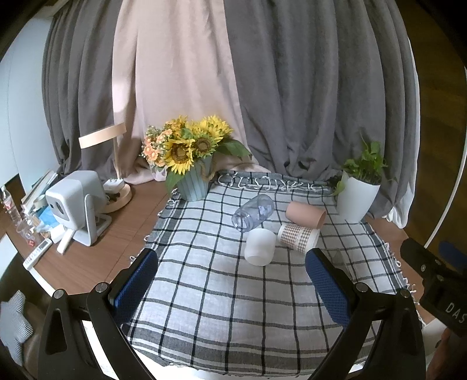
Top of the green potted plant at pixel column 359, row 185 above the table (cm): 23.2
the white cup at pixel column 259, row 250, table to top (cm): 6.5
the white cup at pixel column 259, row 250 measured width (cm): 6.3
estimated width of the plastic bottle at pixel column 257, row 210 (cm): 7.2
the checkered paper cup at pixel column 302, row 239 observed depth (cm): 37.5
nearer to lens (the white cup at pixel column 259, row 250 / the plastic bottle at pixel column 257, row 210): white cup
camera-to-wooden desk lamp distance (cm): 57.9
